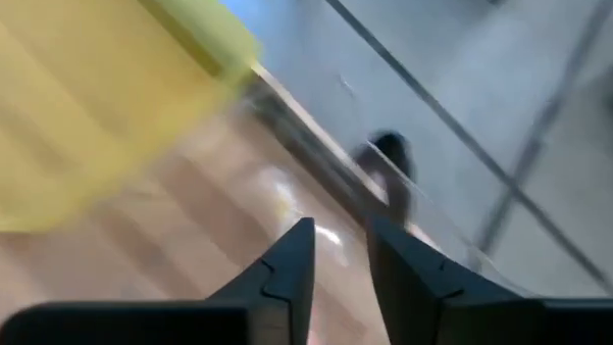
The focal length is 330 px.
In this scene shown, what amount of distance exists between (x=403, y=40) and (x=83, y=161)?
1620 mm

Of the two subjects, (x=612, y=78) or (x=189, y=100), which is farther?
(x=612, y=78)

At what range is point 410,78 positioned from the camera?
150.6 centimetres

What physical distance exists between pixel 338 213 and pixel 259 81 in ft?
0.419

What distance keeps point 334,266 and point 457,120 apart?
1456 millimetres

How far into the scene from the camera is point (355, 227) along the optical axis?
0.273 meters

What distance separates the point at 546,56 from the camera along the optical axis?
2.036 meters

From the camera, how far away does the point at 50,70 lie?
0.788ft

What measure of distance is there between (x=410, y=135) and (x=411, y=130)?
1.20 inches

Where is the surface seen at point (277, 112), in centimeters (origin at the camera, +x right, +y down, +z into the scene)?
(-2.4, -5.0, 27.9)

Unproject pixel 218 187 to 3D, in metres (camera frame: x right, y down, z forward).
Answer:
(-0.066, 0.011, 0.250)

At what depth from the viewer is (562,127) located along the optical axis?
1809 millimetres

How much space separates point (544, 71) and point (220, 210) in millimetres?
2376

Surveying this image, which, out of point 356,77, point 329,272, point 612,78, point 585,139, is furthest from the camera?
point 612,78

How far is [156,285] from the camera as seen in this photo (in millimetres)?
213

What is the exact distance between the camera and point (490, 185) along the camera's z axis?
1.466 metres

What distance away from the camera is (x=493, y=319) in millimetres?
43

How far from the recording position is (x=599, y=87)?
2142 mm

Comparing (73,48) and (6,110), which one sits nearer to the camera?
(6,110)

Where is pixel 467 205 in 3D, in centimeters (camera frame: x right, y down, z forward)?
(67.7, 13.9, 137.1)

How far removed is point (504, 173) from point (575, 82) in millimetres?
1150

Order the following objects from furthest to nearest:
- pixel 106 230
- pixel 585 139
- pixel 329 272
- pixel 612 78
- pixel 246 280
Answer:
pixel 612 78 > pixel 585 139 > pixel 329 272 > pixel 106 230 > pixel 246 280

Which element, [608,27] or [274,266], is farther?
[608,27]
